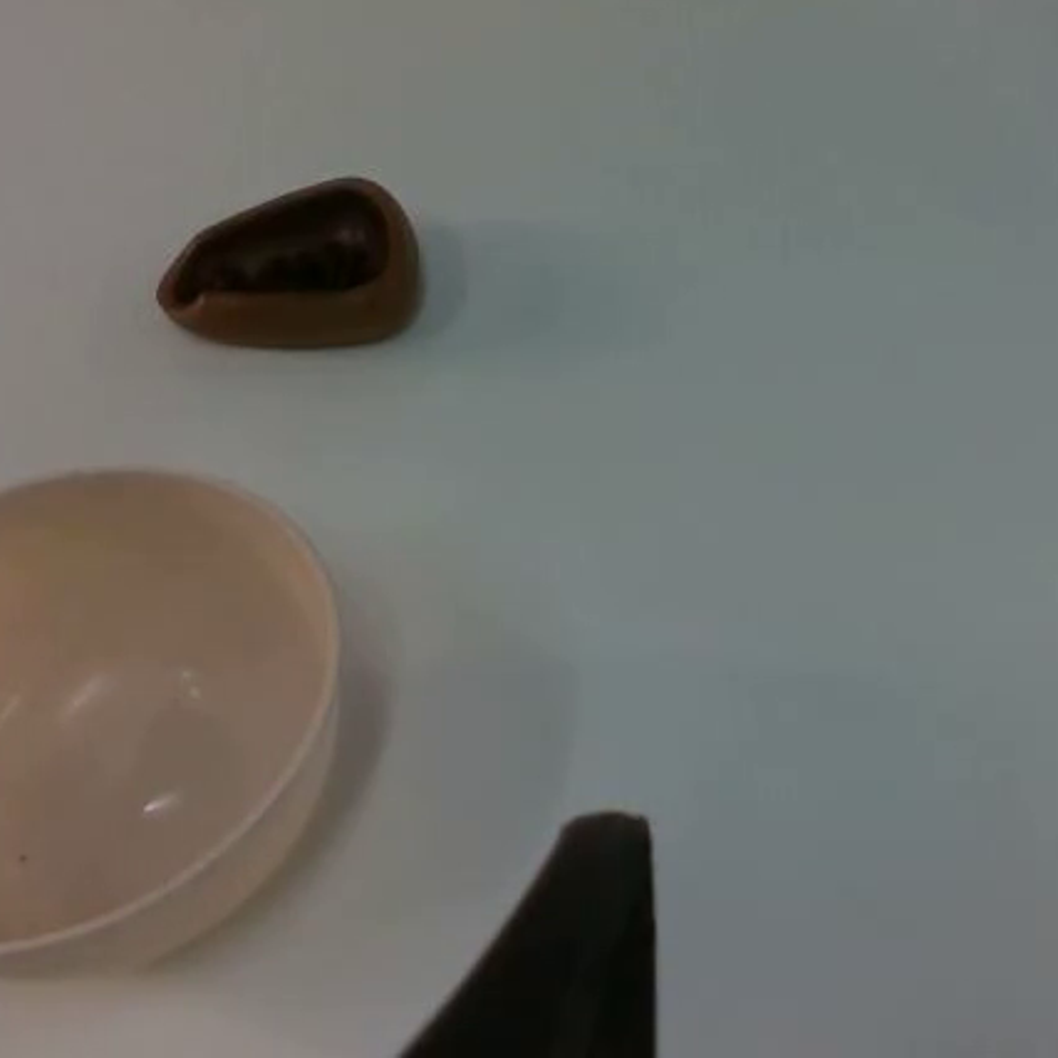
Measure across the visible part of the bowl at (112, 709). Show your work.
True size ≈ 13.8 cm
Opposite edges: (133, 472), (133, 965)
Apparent size = 965 − 472 = 493 px
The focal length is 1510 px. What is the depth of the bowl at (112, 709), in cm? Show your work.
Depth = focal length × true size ÷ apparent size = 1510 × 13.8 ÷ 493 = 42.3 cm
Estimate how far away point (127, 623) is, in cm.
45.9
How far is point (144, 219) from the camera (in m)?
0.62
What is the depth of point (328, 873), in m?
0.42
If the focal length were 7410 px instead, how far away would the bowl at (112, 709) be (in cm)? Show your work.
Depth = focal length × true size ÷ apparent size = 7410 × 13.8 ÷ 493 = 207.4 cm
